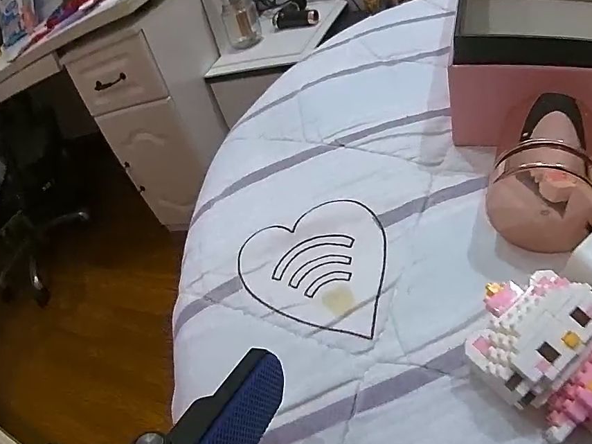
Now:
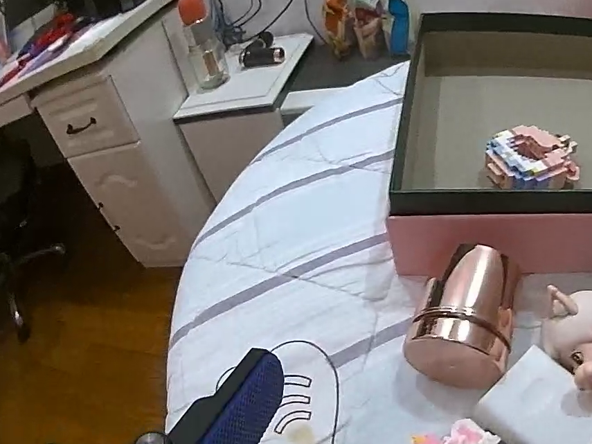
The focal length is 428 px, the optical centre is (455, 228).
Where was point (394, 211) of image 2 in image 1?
[459, 61]
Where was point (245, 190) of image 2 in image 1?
[288, 82]
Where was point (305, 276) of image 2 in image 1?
[353, 144]
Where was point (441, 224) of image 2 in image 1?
[509, 74]
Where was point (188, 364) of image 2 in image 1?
[212, 233]
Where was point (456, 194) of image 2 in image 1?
[525, 40]
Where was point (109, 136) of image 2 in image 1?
[139, 92]
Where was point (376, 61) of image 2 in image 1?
hidden
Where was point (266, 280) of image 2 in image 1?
[308, 150]
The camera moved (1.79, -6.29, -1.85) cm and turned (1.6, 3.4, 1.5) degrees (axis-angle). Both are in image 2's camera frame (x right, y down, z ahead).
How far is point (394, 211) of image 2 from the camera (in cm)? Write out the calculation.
Same point in image 1: (459, 61)
Lens distortion: too large to triangulate
Estimated depth ~ 20.2 cm
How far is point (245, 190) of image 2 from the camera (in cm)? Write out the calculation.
Same point in image 1: (288, 82)
Lens distortion: too large to triangulate
Estimated depth ~ 28.2 cm
